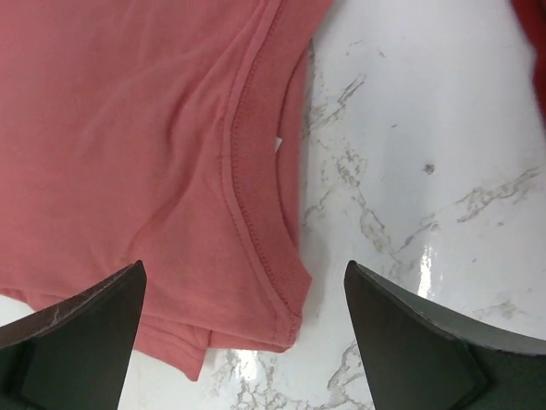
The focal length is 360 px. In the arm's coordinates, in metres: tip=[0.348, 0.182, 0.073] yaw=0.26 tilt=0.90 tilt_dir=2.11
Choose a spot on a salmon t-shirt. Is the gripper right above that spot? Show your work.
Salmon t-shirt: pixel (133, 118)
Going straight down, the gripper lands at: (269, 262)
Gap right in the picture ≈ -0.082 m
Gap up in the picture ≈ 0.081 m
Picture right, in the arm's axes = (cos(yaw), sin(yaw)) = (cos(0.26), sin(0.26)) = (0.966, 0.257)
Picture up, in the arm's axes = (-sin(yaw), cos(yaw)) = (-0.257, 0.966)
Move = gap right × picture right + gap up × picture up = -0.082 × (0.966, 0.257) + 0.081 × (-0.257, 0.966) = (-0.100, 0.057) m
Goal = tip + move = (0.348, 0.182) + (-0.100, 0.057) = (0.248, 0.239) m
Distance to move = √((-0.100)² + 0.057²) = 0.115 m
Lined up (within 0.02 m)? 0.115 ≥ 0.02, so no
